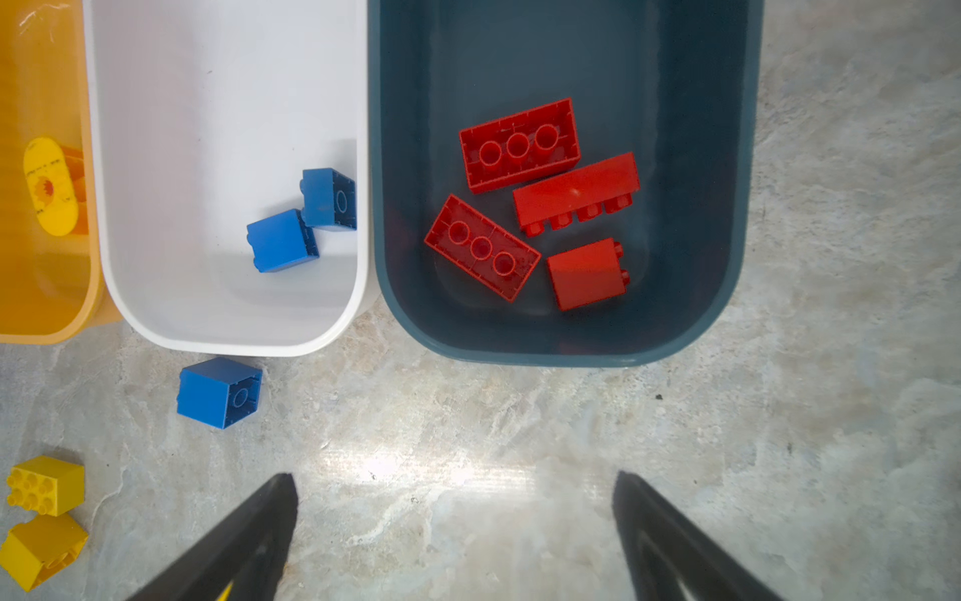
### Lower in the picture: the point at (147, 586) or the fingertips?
In the picture, the point at (147, 586) appears lower than the fingertips.

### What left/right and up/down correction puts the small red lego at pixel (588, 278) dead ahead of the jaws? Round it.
Right 8 centimeters, then up 1 centimeter.

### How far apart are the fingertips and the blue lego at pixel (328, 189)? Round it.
17 centimeters.

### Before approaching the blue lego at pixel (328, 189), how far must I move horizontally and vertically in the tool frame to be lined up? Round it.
The gripper should go 7 centimeters to the left and 5 centimeters up.

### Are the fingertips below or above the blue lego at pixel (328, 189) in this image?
In the image, the fingertips are below the blue lego at pixel (328, 189).

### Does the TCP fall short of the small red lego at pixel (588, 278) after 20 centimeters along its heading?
No.

